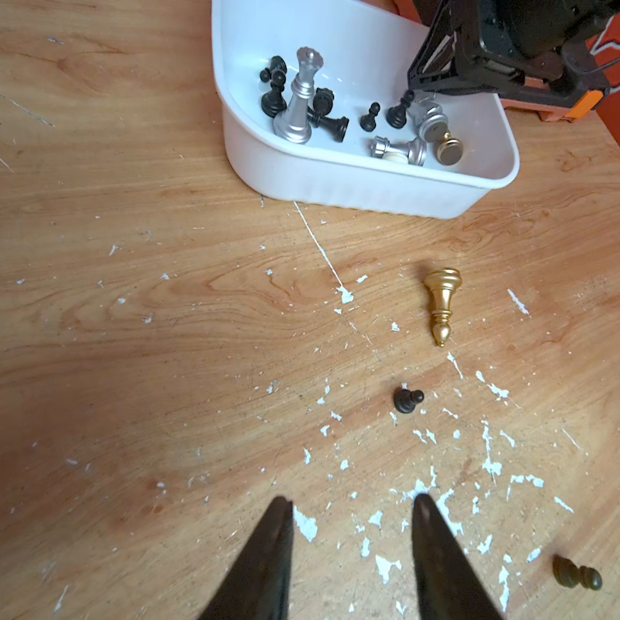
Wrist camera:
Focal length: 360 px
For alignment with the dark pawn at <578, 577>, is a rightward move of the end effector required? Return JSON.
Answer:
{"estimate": true}
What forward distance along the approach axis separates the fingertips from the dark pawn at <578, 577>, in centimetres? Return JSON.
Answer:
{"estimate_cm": 7.4}
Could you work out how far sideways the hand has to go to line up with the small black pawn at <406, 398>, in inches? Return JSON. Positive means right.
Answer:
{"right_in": 1.5}
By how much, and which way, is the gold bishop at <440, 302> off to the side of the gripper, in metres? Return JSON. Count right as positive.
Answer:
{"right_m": 0.071}
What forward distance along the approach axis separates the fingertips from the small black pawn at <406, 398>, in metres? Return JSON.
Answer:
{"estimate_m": 0.130}
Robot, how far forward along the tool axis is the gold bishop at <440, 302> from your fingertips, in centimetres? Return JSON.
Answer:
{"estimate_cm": 19.1}
